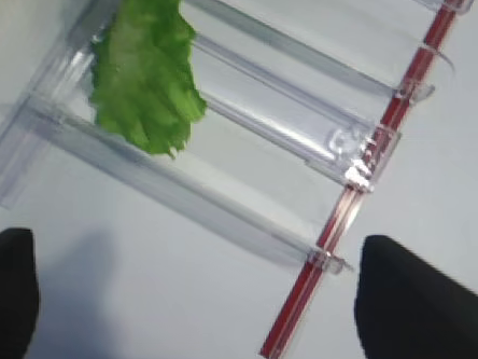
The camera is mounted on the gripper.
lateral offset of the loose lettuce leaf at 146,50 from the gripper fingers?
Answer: left by 2.3 cm
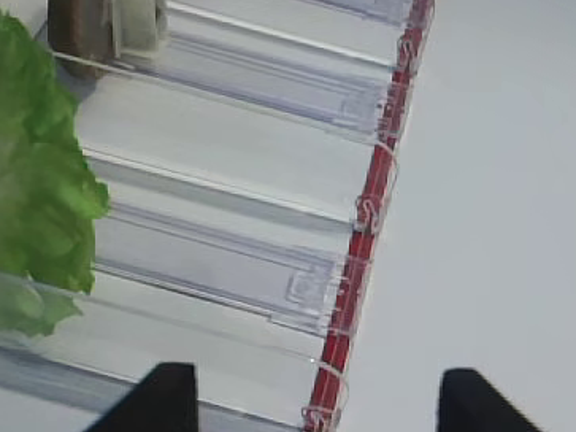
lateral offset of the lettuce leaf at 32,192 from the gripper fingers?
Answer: left by 9.9 cm
